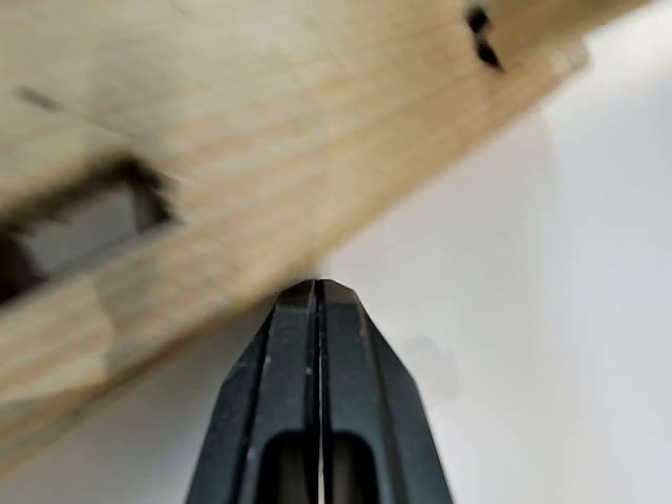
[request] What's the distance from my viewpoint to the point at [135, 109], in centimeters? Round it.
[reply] 6 cm
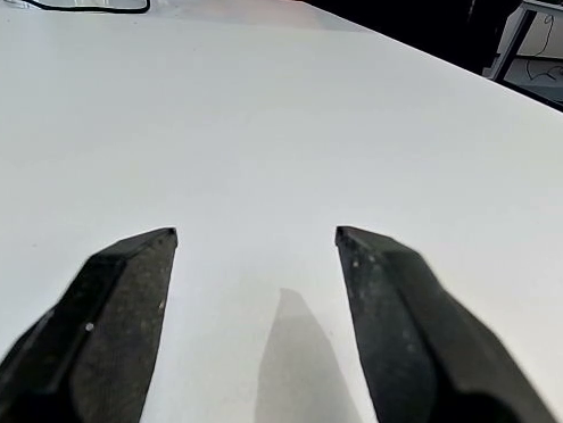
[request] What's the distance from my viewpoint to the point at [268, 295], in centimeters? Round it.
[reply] 11 cm
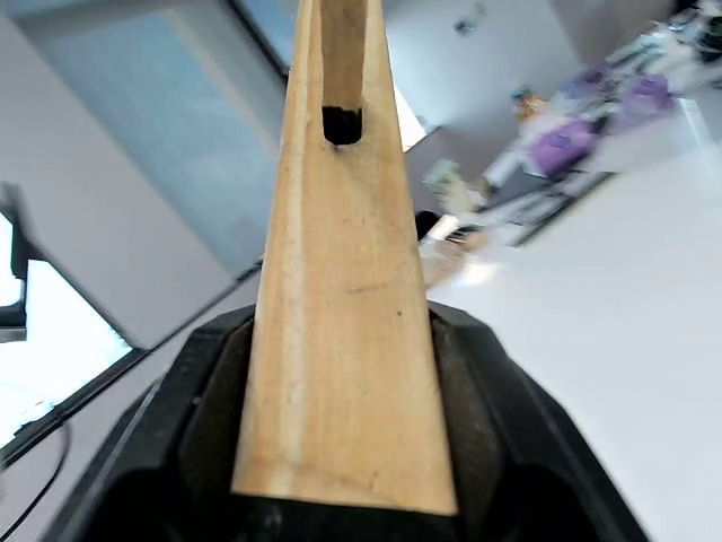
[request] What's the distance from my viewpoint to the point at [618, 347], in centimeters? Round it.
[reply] 31 cm
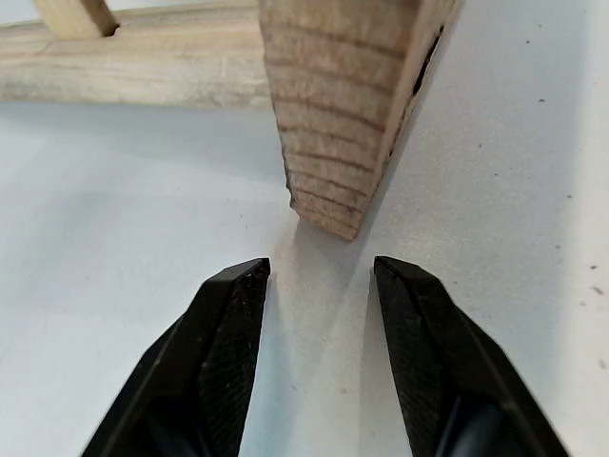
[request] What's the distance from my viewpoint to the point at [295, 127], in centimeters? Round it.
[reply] 7 cm
